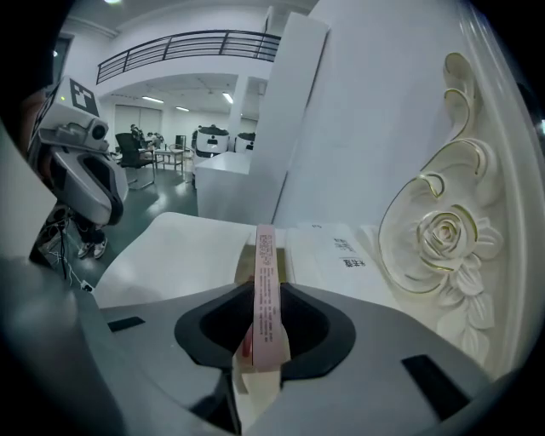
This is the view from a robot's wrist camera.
(1) Which is closest to the camera between the spot at pixel (252, 297) and the spot at pixel (239, 120)?
Solution: the spot at pixel (252, 297)
(2) Please compare the slim pink makeup box at pixel (265, 290) and the white printed pack at pixel (341, 252) and say which is nearer to the camera.
Solution: the slim pink makeup box
(3) Which object lies further away from the lens, the spot at pixel (244, 127) or the spot at pixel (283, 140)?
Solution: the spot at pixel (244, 127)
(4) I want to know how far the spot at pixel (299, 307) is from the camera. Roughly is fine.
Solution: approximately 3 inches
(5) How far away does the spot at pixel (230, 115) sit from the point where this was shot? Roughly is fine.
Solution: approximately 85 inches
